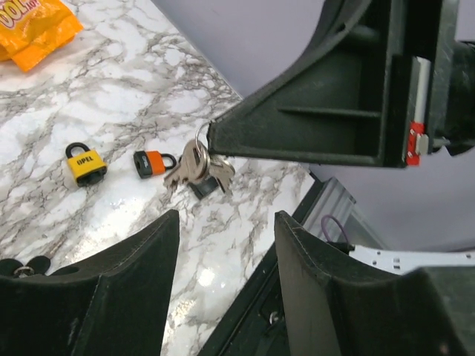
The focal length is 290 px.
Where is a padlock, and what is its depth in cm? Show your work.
Pixel: (87, 167)
Edge pixels: (71, 169), (98, 156)
Size in pixels = sqrt((98 - 71)^2 + (169 - 156)^2) = 30 px
Actual size ≈ 4.2 cm
Distance from the camera = focal length * actual size / size in pixels = 290 * 4.2 / 30 = 40.6 cm
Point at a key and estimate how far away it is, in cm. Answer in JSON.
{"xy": [221, 170], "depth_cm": 14.0}
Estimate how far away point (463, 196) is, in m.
0.603
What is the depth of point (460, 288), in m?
0.032
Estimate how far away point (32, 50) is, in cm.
45.4
